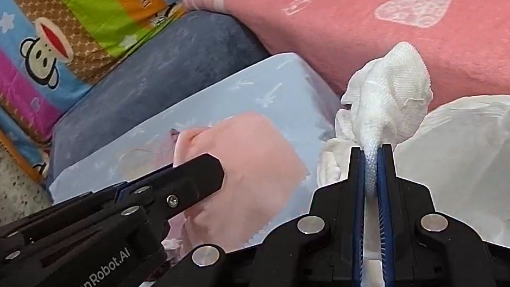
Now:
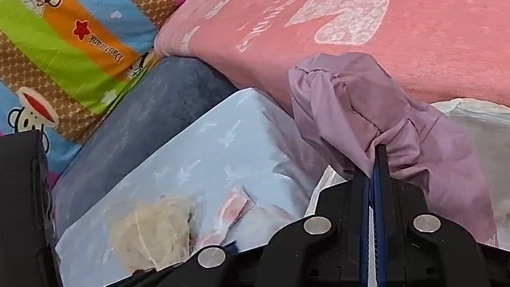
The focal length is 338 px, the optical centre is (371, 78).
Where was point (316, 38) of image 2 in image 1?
[377, 14]
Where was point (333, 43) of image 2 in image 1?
[395, 22]
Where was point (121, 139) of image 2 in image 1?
[138, 85]
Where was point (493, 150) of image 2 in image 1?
out of view
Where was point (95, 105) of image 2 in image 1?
[113, 47]
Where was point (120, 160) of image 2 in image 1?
[135, 106]
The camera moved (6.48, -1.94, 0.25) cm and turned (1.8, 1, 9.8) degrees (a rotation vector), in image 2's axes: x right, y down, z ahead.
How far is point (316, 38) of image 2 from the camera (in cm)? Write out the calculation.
Match in image 1: (377, 14)
Lens distortion: small
Corrected for the turn = (377, 14) rotated by (-1.8, -1, -9.8) degrees = (361, 25)
Disparity in x = 361 - 316 = 45 px
Pixels from centre = 361 - 371 = -10 px
Depth = (focal length * move right - pixels from centre * move ahead) / disparity = (338 * 6.48 - (-10) * 0.25) / 45 = (2190.24 - (-2.5)) / 45 = 2192.74 / 45 = 48.7 cm
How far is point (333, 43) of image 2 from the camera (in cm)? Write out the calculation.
Match in image 1: (395, 22)
Lens distortion: small
Corrected for the turn = (395, 22) rotated by (-1.8, -1, -9.8) degrees = (380, 30)
Disparity in x = 380 - 333 = 47 px
Pixels from centre = 380 - 371 = 9 px
Depth = (focal length * move right - pixels from centre * move ahead) / disparity = (338 * 6.48 - 9 * 0.25) / 47 = (2190.24 - 2.25) / 47 = 2187.99 / 47 = 46.6 cm
